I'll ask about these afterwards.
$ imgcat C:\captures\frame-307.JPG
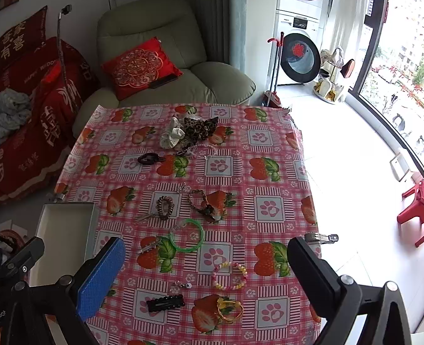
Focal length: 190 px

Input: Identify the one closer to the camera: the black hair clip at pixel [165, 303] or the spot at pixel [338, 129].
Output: the black hair clip at pixel [165, 303]
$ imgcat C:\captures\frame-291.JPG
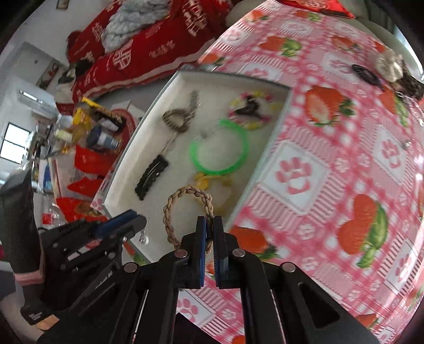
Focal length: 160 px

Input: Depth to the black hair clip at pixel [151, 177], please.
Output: 24.4 centimeters
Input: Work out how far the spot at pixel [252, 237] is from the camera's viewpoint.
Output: 18.1 centimeters
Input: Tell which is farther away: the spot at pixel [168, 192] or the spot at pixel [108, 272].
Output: the spot at pixel [168, 192]
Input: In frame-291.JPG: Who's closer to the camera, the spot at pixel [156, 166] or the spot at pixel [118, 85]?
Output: the spot at pixel [156, 166]
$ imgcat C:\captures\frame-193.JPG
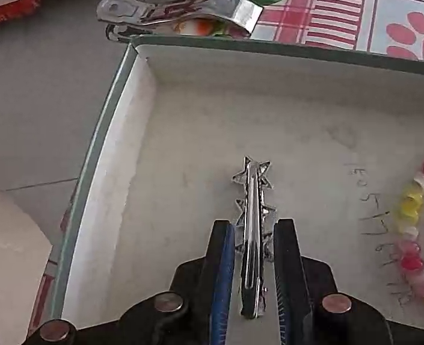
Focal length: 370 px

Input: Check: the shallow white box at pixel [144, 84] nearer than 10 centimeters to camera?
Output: no
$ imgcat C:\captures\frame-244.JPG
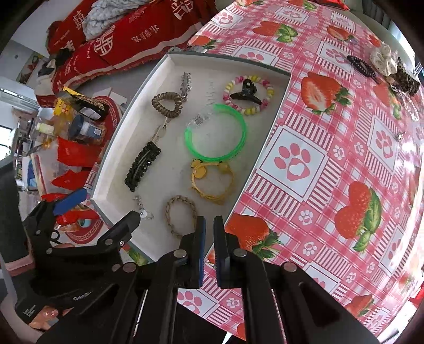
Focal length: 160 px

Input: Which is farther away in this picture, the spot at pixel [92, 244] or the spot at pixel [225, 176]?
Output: the spot at pixel [92, 244]
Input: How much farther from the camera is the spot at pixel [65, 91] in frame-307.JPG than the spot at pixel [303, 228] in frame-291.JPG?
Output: 68.2 centimeters
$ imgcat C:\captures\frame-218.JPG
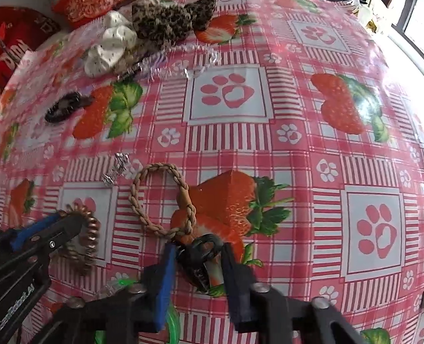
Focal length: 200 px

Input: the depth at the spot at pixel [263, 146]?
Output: 15.4 centimeters
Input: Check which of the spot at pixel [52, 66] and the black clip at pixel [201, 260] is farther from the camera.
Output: the spot at pixel [52, 66]
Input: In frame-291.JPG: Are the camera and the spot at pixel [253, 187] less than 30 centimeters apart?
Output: yes
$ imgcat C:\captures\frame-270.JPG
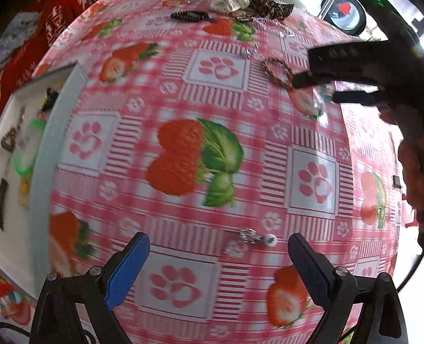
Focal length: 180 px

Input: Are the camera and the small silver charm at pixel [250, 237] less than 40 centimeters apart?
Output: yes
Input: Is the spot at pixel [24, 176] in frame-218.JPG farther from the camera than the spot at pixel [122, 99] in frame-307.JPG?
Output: no
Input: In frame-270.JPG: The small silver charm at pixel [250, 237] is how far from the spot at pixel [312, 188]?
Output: 8.5 centimeters
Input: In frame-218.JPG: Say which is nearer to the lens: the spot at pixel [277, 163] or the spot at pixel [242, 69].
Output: the spot at pixel [277, 163]
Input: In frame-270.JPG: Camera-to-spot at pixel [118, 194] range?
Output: 14.7 centimeters
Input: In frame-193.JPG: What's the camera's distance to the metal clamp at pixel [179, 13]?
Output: 19.1 centimeters
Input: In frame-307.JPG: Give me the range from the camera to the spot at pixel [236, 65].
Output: 113.3 centimeters
